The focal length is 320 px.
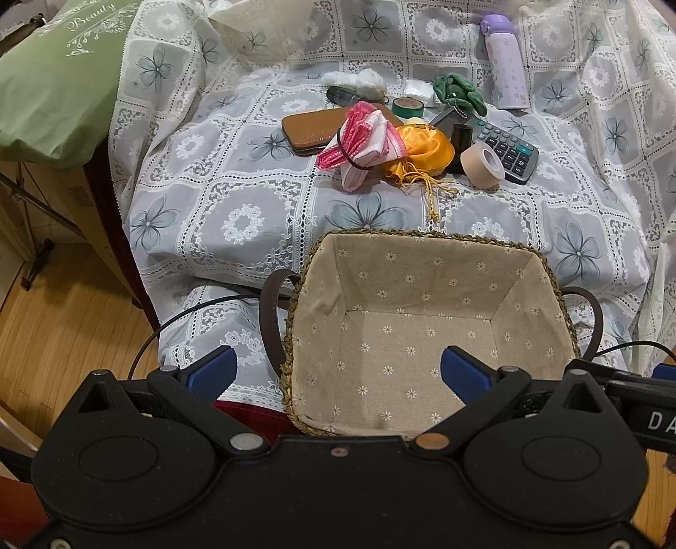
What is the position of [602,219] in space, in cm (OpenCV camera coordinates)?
(32.1, -6.8, 28.1)

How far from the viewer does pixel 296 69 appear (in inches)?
20.39

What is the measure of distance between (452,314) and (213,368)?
0.881ft

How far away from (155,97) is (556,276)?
1.821 feet

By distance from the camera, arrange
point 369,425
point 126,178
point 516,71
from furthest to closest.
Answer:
point 516,71
point 126,178
point 369,425

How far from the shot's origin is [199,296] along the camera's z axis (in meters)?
0.312

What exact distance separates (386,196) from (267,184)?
0.398ft

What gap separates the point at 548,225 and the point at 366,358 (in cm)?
23.4

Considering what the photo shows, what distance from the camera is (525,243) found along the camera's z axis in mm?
274

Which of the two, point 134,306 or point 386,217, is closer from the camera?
point 386,217

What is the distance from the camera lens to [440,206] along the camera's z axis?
0.285 m

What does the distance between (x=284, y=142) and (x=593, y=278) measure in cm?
39.5

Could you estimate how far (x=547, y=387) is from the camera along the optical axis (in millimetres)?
75

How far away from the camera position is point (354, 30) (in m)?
0.434

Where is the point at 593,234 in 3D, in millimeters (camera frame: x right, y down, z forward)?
(291, -47, 273)

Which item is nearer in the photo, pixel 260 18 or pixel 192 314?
pixel 192 314

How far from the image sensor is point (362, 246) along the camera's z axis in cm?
27.7

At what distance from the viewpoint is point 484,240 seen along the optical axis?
0.893 ft

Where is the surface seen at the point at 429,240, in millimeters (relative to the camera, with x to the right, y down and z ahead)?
(80, -31, 271)

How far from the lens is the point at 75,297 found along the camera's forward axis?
3.023ft

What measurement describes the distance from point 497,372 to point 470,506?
0.194 feet

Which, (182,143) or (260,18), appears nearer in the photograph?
(182,143)

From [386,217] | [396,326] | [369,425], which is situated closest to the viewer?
[369,425]
